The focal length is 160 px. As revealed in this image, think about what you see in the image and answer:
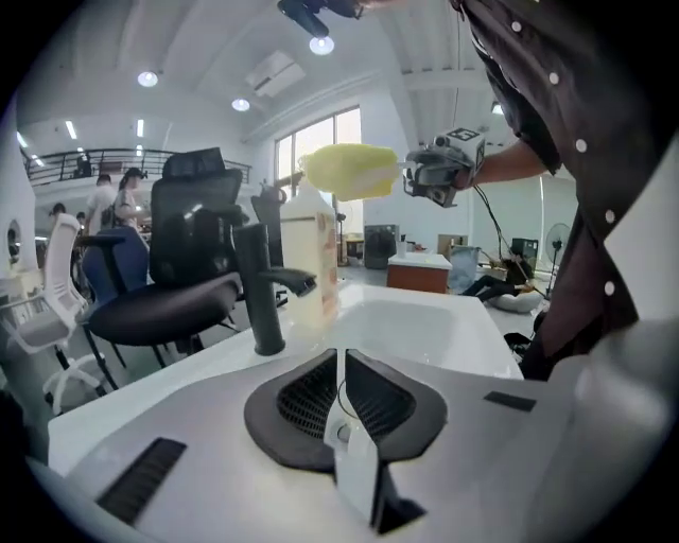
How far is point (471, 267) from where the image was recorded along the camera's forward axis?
246.4 centimetres

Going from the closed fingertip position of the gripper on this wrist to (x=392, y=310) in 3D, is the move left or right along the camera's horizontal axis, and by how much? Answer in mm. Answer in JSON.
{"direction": "right", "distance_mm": 115}

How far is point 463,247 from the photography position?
2.509m

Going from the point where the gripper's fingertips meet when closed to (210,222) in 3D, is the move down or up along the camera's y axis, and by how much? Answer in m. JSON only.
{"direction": "up", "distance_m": 0.279}

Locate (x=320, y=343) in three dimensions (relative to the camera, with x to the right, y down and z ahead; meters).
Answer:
(-0.033, 0.121, 0.253)

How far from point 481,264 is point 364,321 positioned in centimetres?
359.4

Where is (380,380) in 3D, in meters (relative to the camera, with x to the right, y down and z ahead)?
(0.021, 0.057, 0.072)

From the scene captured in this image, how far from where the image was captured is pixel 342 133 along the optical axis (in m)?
3.463

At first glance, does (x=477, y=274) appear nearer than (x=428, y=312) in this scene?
No

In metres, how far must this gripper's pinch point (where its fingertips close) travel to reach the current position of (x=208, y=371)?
0.204

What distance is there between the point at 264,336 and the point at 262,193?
1.346m

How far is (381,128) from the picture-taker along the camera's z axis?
9.303 ft

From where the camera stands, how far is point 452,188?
0.233 metres

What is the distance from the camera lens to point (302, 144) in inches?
160.14

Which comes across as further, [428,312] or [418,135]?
[418,135]

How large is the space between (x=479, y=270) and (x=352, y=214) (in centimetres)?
310.8

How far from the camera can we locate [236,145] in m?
3.888

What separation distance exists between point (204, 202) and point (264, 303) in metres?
0.781

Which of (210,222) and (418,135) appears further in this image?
(418,135)

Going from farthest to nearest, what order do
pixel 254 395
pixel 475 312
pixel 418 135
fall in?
pixel 418 135 > pixel 475 312 > pixel 254 395

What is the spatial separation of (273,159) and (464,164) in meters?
5.983

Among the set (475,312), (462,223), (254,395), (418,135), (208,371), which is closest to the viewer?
(254,395)

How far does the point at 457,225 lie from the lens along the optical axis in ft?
9.171

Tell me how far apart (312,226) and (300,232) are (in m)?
0.023

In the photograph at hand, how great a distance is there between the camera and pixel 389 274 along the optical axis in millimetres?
1099

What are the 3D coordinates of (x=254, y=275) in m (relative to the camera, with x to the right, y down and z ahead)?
(-0.107, 0.005, 0.184)

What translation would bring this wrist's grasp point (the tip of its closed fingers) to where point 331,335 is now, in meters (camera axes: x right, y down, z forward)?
(-0.024, 0.064, 0.168)
